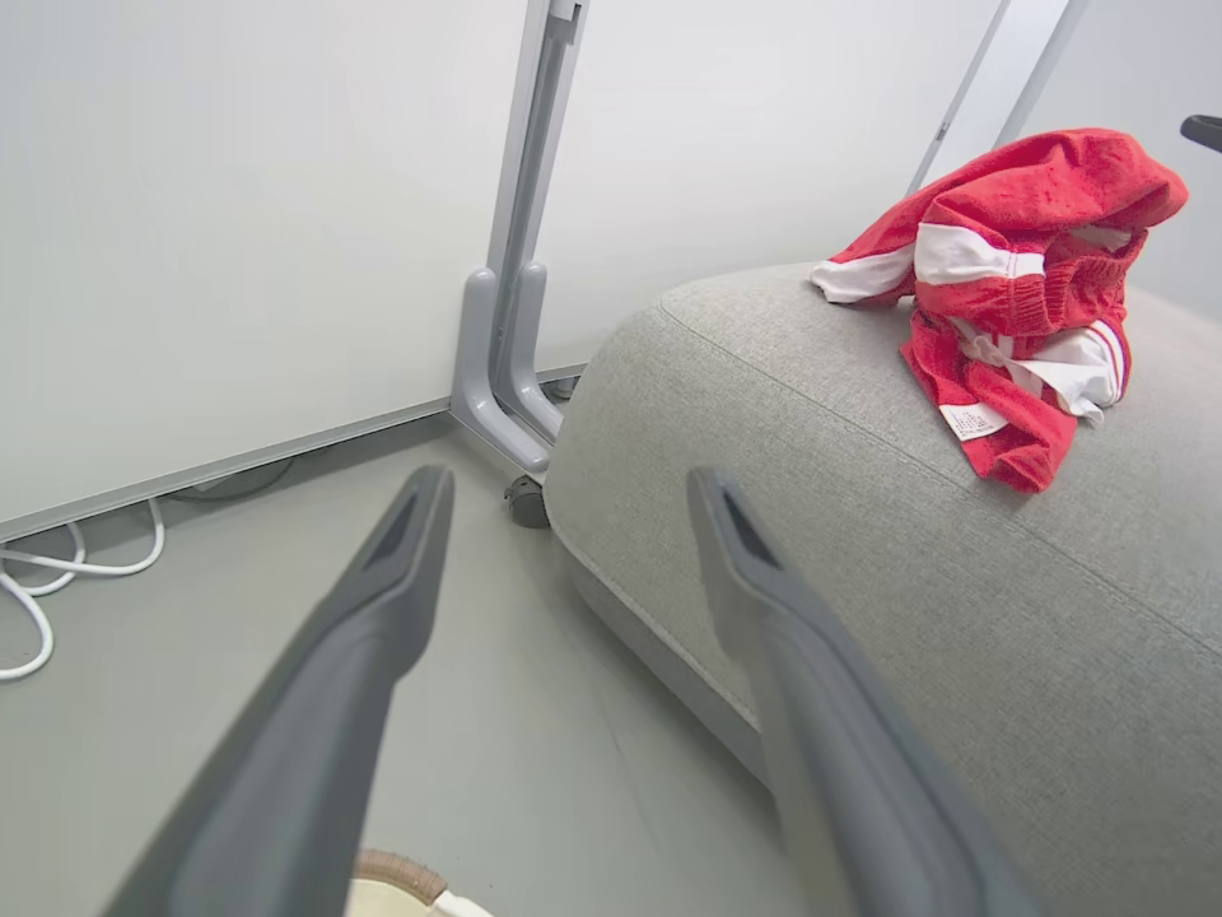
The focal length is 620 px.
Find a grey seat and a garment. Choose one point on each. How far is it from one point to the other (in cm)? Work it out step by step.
Grey seat: at (1130, 628), depth ≈ 28.4 cm
Garment: at (1012, 240), depth ≈ 36.3 cm
Difference across the image ≈ 20.7 cm
Depth difference = 36.3 − 28.4 = 7.9 cm
Straight-line distance = √(difference across the image² + depth difference²) = √(20.7² + 7.9²) = 22.2 cm
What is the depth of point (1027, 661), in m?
0.304
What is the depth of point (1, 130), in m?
0.352
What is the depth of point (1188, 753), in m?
0.265
